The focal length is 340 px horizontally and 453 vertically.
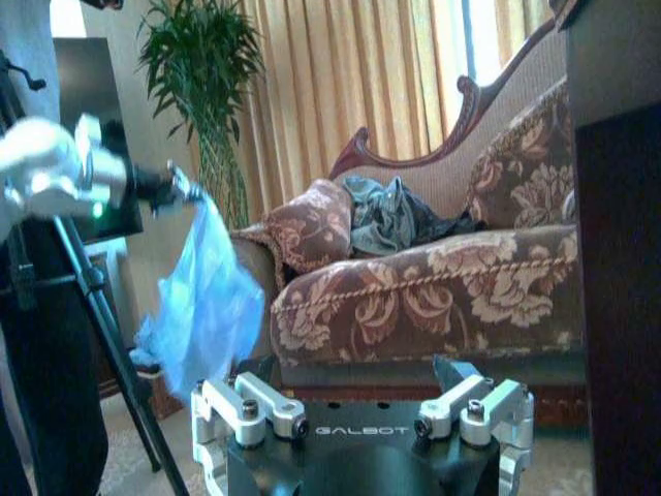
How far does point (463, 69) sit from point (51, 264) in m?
2.342

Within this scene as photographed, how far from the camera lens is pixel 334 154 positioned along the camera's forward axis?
2663 mm

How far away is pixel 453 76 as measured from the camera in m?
2.232

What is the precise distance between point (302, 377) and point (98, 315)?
683mm

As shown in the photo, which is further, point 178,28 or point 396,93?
point 396,93

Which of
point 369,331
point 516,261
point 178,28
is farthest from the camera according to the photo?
point 178,28

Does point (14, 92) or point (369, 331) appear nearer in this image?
point (14, 92)

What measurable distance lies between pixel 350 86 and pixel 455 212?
1223mm

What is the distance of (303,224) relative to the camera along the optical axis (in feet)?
4.101

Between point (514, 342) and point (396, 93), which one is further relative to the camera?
point (396, 93)

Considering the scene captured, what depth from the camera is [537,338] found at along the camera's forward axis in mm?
821

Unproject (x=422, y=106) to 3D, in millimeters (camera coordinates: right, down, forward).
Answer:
(617, -770, 2338)

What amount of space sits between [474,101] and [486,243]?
3.285 feet

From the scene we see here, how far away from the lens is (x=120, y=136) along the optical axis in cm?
219.1

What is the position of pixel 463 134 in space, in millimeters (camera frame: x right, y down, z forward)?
(673, -468, 1751)

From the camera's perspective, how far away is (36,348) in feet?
2.719

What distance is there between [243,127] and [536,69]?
7.058 feet

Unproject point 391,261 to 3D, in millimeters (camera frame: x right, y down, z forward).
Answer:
(177, 18, 1037)

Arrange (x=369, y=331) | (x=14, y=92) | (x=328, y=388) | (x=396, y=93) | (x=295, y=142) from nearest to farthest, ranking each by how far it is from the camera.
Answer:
(x=14, y=92) < (x=369, y=331) < (x=328, y=388) < (x=396, y=93) < (x=295, y=142)

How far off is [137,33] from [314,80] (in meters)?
1.352

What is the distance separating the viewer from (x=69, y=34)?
2179 millimetres

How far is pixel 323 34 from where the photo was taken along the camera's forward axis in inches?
98.79

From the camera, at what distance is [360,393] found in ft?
3.576
